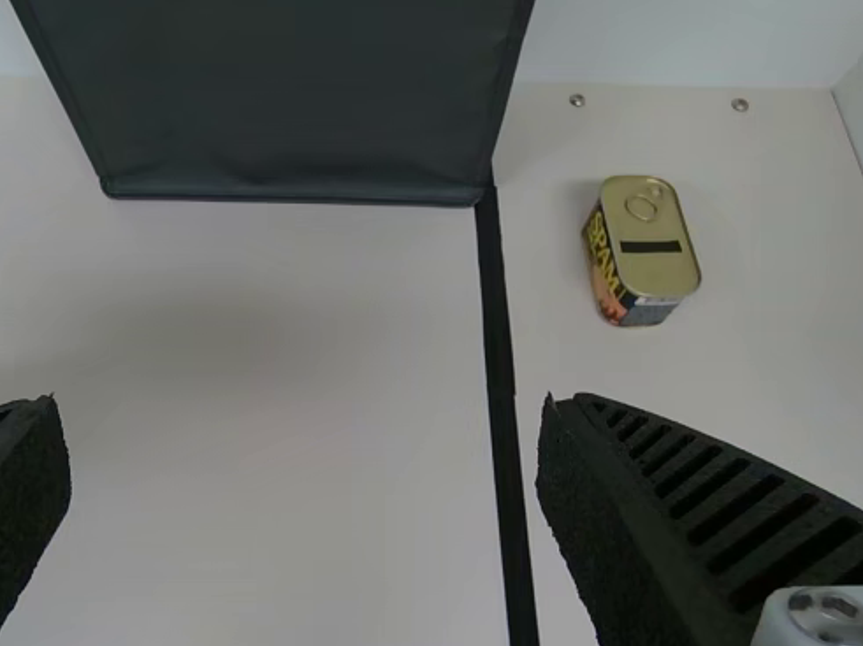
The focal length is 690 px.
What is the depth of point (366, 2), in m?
0.383
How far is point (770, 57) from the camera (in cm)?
56.4
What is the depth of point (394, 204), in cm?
52.9
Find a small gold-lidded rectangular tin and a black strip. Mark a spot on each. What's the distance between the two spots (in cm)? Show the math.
Small gold-lidded rectangular tin: pixel (638, 241), depth ≈ 46.7 cm
Black strip: pixel (494, 292), depth ≈ 50.0 cm
Offset across the image ≈ 9.7 cm
Depth offset = 50.0 - 46.7 = 3.3 cm
Distance = sqrt(offset across the image^2 + depth offset^2) = sqrt(9.7^2 + 3.3^2) = 10.2 cm
